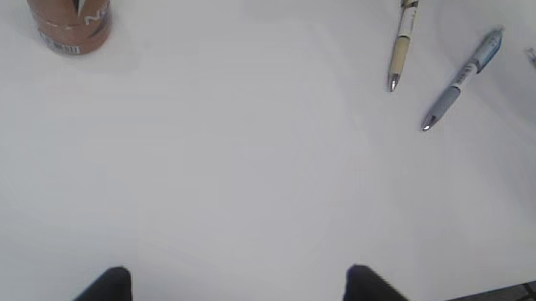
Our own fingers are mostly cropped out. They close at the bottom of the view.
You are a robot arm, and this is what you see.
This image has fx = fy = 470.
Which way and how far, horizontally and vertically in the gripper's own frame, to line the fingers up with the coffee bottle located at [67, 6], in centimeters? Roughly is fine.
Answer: Left 11cm; up 7cm
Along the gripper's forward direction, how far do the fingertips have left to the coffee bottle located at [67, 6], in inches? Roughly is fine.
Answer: 9in
